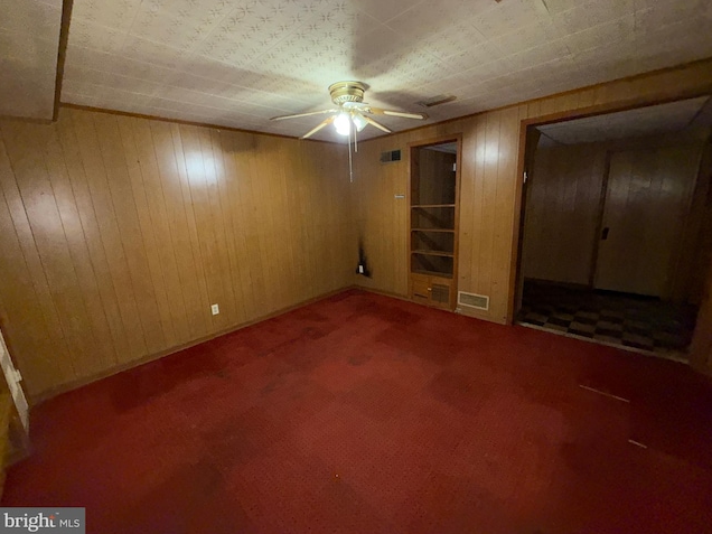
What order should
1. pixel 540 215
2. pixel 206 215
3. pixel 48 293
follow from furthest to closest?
pixel 540 215 → pixel 206 215 → pixel 48 293

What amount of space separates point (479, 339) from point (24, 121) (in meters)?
4.23

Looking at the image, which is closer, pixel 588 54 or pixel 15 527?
pixel 15 527

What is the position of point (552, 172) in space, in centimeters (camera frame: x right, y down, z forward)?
(323, -155, 457)

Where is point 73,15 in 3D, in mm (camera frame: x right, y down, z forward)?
(-1262, -1124, 1240)

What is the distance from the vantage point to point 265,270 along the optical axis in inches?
142

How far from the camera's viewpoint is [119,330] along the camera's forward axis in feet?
8.45

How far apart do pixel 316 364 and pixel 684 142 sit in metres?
5.33

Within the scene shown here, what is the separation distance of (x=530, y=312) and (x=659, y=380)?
1468 mm

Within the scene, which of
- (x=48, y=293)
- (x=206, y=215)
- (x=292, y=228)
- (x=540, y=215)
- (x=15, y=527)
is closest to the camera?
(x=15, y=527)

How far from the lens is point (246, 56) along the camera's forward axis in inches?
66.2

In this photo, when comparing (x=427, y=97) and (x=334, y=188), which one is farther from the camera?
(x=334, y=188)

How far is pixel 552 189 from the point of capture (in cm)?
460

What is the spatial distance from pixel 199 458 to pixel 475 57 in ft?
9.95

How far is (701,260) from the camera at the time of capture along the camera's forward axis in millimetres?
3502

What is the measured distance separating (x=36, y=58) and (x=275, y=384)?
2.36m

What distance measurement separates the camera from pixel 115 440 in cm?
181

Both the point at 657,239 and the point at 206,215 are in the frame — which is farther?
the point at 657,239

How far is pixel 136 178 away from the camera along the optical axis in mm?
2526

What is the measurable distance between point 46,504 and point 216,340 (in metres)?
1.76

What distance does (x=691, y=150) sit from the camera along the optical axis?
355cm

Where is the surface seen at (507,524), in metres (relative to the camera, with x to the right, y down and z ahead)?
(0.68, 1.15, 1.24)

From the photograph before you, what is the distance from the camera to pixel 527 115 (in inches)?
108
